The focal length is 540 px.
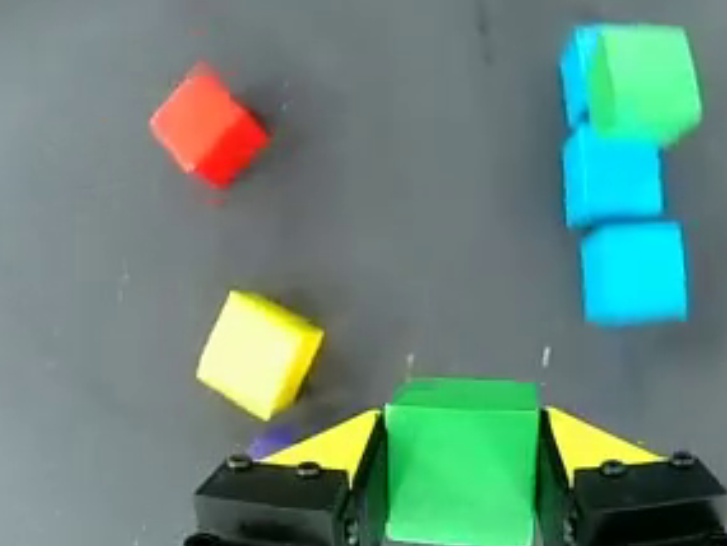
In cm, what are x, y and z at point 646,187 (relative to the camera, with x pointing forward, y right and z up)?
(16.2, 9.4, 2.8)

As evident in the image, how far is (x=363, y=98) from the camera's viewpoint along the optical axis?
8.31 inches

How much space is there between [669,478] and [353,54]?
0.198m

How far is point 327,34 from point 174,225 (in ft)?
0.340

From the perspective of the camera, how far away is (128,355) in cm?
21.8

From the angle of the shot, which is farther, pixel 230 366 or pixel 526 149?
pixel 526 149

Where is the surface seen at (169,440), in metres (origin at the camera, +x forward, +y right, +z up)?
(0.212, -0.084, -0.070)

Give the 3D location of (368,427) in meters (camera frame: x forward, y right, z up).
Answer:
(0.096, 0.000, -0.028)

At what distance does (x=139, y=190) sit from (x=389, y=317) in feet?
0.406

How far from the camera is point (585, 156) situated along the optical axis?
16.8 cm

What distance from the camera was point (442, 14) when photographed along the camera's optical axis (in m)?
0.210

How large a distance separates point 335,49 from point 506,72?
0.073 m

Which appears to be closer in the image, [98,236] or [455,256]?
[455,256]

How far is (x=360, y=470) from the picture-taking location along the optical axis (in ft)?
0.277

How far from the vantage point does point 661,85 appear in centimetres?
13.8

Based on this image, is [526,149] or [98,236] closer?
[526,149]

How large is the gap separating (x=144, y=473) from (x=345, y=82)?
0.188 metres

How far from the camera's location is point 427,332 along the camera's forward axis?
7.79 inches

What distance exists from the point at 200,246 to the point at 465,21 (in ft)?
0.475

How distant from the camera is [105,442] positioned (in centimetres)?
21.7

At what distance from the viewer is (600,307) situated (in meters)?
0.172
